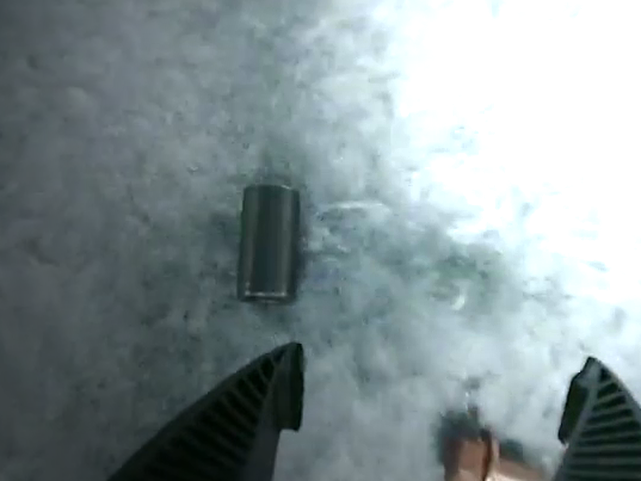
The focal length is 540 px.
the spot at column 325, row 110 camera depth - 18.2 centimeters
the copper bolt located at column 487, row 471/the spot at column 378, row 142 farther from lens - the spot at column 378, row 142
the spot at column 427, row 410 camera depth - 15.3 centimeters
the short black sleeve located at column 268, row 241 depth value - 15.7 centimeters
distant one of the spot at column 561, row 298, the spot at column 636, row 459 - the spot at column 561, row 298
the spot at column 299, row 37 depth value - 19.1 centimeters
